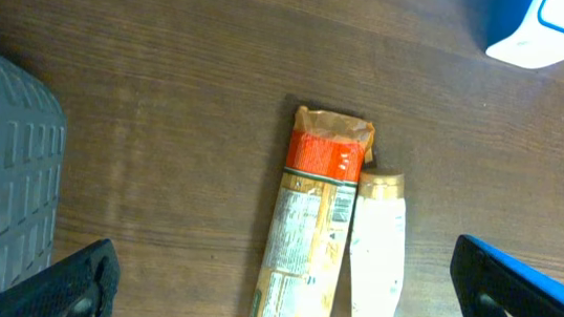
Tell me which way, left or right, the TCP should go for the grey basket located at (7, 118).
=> left
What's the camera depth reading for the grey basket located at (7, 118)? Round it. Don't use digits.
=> nineteen centimetres
